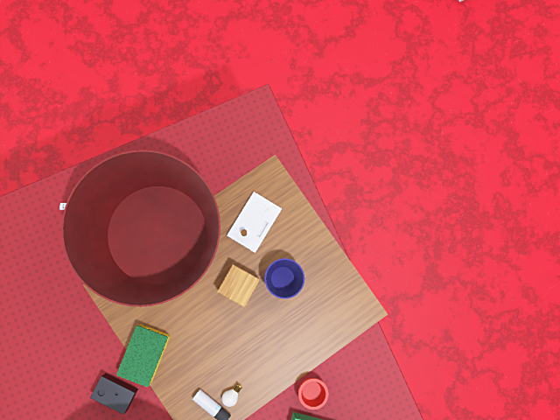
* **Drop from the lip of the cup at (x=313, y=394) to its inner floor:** 3.3 cm
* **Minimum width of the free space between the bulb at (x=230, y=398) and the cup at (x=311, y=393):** 9.7 cm
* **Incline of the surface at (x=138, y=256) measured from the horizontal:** 0°
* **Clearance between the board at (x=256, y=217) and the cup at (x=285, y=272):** 4.2 cm
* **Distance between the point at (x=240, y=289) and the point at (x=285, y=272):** 9.9 cm
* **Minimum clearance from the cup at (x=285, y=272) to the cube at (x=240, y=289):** 0.9 cm
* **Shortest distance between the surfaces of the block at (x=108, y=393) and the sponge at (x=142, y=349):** 1.2 cm
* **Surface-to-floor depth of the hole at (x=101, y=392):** 0.5 cm
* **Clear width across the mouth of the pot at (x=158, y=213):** 23.4 cm
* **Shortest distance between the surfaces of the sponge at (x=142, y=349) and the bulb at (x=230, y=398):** 12.2 cm
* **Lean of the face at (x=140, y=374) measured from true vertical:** 90°
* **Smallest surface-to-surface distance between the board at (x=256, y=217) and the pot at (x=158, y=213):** 3.0 cm
